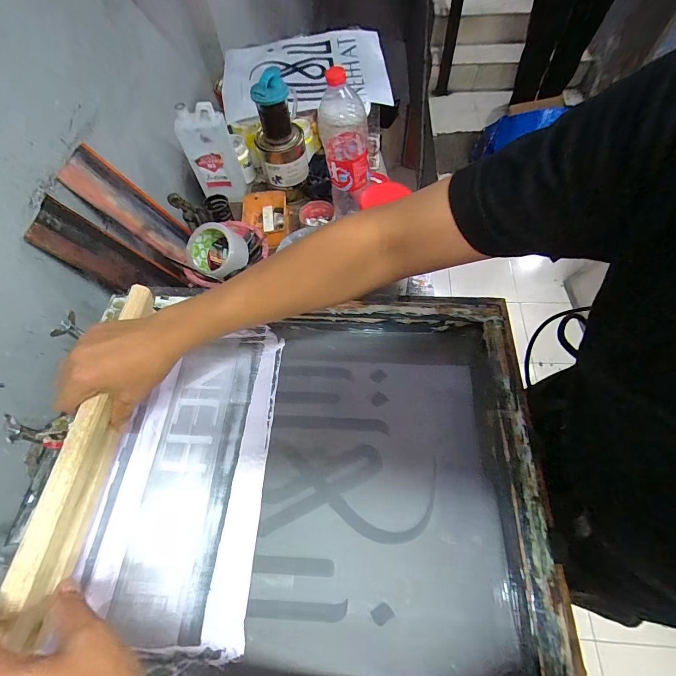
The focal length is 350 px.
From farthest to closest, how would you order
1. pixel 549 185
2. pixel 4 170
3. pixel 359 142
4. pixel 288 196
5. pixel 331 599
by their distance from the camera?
pixel 288 196, pixel 359 142, pixel 4 170, pixel 331 599, pixel 549 185

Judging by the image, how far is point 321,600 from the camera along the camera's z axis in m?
0.361

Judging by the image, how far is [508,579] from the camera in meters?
0.354

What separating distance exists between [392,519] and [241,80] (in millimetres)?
1015

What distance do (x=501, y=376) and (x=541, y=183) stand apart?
256 millimetres

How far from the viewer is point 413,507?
398 mm

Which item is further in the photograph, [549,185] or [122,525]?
[122,525]

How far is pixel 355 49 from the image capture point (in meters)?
0.887

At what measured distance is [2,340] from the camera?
0.478 m

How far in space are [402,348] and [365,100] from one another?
65.4 centimetres

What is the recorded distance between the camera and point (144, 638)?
0.348m

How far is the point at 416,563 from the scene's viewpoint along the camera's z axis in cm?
37.4

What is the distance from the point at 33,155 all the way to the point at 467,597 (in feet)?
2.650

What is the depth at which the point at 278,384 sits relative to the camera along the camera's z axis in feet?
1.567

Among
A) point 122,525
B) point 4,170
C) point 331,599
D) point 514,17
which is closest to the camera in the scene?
point 331,599

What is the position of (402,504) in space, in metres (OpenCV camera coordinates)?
(0.075, 0.192, 0.400)

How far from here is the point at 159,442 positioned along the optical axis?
1.444ft

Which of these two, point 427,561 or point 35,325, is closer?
point 427,561

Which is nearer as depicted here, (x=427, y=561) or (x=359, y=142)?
(x=427, y=561)

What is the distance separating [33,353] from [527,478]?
69.1cm

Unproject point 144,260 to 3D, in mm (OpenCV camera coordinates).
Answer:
(-364, -145, 653)

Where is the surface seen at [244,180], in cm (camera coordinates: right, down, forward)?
(-23.8, -40.3, 89.1)

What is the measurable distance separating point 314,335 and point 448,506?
27.7 centimetres
